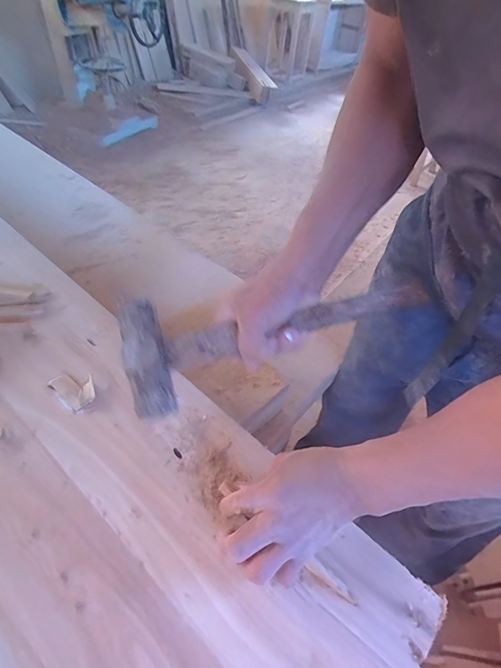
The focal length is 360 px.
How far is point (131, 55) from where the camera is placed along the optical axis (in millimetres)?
2263

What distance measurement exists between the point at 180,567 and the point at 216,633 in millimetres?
61

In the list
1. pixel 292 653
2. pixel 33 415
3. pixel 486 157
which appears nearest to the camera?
pixel 486 157

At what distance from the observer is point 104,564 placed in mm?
338

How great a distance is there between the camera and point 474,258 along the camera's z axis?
0.387 m

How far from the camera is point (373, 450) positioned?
1.057ft

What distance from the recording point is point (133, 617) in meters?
0.312

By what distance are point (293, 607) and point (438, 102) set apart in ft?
1.483

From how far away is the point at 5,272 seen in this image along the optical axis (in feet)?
1.889

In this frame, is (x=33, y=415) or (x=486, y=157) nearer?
(x=486, y=157)

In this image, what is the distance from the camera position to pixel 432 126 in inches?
11.86

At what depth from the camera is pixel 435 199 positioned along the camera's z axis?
0.480m

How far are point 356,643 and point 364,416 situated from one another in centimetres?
43.2

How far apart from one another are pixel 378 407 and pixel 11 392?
58.9 centimetres

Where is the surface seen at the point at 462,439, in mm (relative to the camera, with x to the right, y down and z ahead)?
(158, 79, 267)

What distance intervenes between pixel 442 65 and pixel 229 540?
1.361 feet

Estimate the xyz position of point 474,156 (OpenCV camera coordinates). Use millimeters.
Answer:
(177, -140, 283)

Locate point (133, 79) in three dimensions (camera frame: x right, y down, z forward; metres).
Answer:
(-0.739, -1.600, 2.258)

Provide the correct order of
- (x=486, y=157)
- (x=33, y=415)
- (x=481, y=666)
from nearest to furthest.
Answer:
(x=486, y=157)
(x=33, y=415)
(x=481, y=666)

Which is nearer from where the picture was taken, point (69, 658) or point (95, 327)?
point (69, 658)

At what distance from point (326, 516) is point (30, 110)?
7.184 ft

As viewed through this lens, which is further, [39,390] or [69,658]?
[39,390]

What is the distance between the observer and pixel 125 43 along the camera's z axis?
216.5cm
